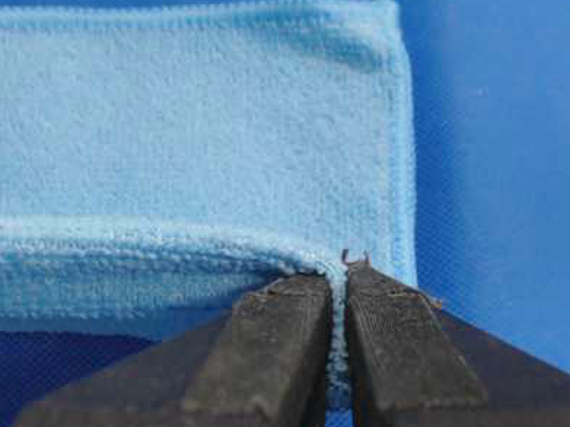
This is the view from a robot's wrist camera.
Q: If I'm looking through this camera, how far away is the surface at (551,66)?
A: The surface at (551,66) is at a depth of 209 mm.
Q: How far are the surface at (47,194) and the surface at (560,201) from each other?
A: The segment joining the surface at (47,194) and the surface at (560,201) has a length of 106 mm.
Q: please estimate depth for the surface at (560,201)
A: The distance from the camera to the surface at (560,201) comes out to 195 mm.
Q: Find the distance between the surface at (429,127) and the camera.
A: Seen from the camera, the surface at (429,127) lies at a depth of 202 mm.
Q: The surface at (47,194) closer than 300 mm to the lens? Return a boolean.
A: True
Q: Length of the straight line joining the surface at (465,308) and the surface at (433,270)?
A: The distance from the surface at (465,308) to the surface at (433,270) is 10 mm.
